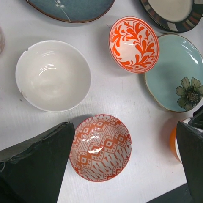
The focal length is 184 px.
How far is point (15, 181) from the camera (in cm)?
7.3
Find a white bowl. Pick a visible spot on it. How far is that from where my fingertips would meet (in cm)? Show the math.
Where the fingertips would meet: at (123, 125), depth ≈ 14.9 cm
White bowl: at (53, 76), depth ≈ 33.7 cm
Ahead = object depth - fingertip depth = 33.7 - 14.9 = 18.8 cm
Right of the fingertips ≈ -13.1 cm
Down from the fingertips ≈ -6.7 cm
Distance = sqrt(ahead^2 + right^2 + down^2) = sqrt(18.8^2 + (-13.1)^2 + (-6.7)^2) = 23.9 cm
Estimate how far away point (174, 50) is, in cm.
46.2
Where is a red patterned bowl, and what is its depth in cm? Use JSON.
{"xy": [101, 146], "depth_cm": 36.7}
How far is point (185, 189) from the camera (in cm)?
45.1
